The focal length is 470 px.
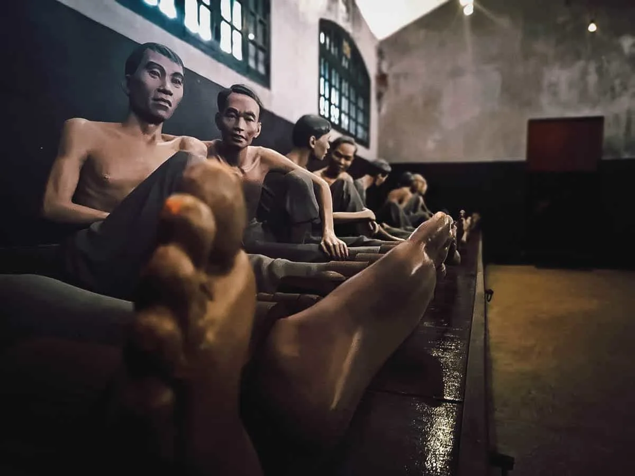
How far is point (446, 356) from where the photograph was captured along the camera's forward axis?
1.10m

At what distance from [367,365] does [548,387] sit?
5.81 ft

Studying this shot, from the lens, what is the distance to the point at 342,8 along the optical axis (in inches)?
149

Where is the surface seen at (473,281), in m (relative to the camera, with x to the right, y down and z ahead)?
(0.75, 0.21, 2.24)

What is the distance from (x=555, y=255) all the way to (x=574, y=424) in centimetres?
478

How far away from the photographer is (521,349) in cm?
262

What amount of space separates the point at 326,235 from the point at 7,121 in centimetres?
92

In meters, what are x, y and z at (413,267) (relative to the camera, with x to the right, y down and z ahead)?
(0.16, 0.05, 0.79)

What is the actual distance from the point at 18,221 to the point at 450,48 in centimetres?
621

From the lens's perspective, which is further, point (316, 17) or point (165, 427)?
point (316, 17)

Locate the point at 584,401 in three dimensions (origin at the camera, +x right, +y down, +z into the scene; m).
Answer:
(1.09, 0.67, 1.92)

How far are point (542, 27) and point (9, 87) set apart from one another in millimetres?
6415

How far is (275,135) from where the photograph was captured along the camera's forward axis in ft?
7.58

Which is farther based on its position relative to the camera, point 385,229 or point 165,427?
point 385,229

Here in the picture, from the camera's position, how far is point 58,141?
3.60 ft

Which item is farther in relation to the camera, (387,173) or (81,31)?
(387,173)

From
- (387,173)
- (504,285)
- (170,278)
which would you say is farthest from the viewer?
(504,285)

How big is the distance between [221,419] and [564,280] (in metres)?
5.27

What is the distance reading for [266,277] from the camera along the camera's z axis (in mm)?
1178

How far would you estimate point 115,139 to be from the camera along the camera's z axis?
109 centimetres

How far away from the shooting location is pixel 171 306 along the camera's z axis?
42 centimetres

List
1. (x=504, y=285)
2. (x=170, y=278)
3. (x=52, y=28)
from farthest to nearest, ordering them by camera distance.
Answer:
(x=504, y=285)
(x=52, y=28)
(x=170, y=278)

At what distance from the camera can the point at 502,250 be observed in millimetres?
6176
